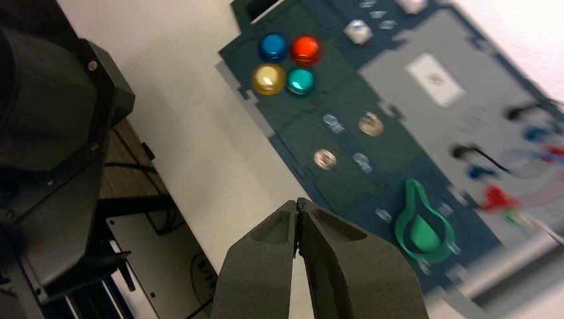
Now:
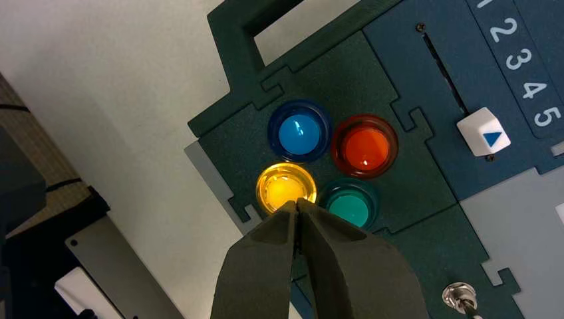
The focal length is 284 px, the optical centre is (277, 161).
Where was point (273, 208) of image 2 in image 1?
[262, 84]
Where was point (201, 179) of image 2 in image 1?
[220, 126]
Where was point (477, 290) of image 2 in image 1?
[379, 120]
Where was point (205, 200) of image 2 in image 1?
[222, 140]
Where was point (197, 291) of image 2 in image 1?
[213, 214]
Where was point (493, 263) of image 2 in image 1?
[383, 101]
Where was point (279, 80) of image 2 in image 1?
[262, 25]
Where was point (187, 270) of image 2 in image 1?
[207, 197]
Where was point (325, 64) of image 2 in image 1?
[283, 16]
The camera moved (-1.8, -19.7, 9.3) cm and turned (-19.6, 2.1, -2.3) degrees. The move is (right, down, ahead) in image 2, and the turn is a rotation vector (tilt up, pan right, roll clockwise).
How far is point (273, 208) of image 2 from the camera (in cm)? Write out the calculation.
Same point in image 1: (262, 84)
Lens distortion: small
With the camera's turn undone = (262, 84) rotated by (19.6, -2.1, 2.3) degrees = (254, -37)
Shift in y = -37 - 208 = -245 px
Pixels from centre = -37 - 161 = -198 px
Depth = (focal length × move down - pixels from centre × move ahead) / shift = (284 × (-19.7) - (-198) × 9.3) / (-245) = (-5594.8 - (-1841.4)) / (-245) = -3753.4 / (-245) = 15.3 cm
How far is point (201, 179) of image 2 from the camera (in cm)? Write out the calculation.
Same point in image 1: (220, 126)
Lens distortion: small
With the camera's turn undone = (220, 126) rotated by (19.6, -2.1, 2.3) degrees = (206, 15)
Shift in y = 15 - 179 = -164 px
Pixels from centre = 15 - 161 = -146 px
Depth = (focal length × move down - pixels from centre × move ahead) / shift = (284 × (-19.7) - (-146) × 9.3) / (-164) = (-5594.8 - (-1357.8)) / (-164) = -4237 / (-164) = 25.8 cm
